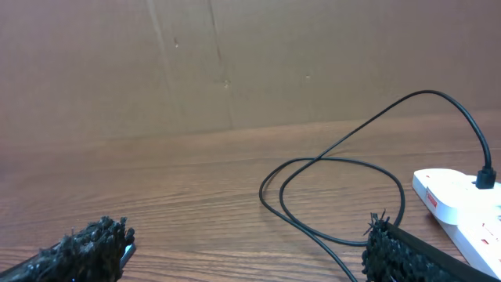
At what distance from the camera does the white adapter appear? Approximately 25.4 centimetres.
Report the distance the plug lies ahead of the fingertips along the gripper's heading. I'd say 14.8 centimetres.
The white adapter: left or right of the hand? My answer: right.
In this picture, the plug is left of the gripper or right? Right, as far as I can tell.
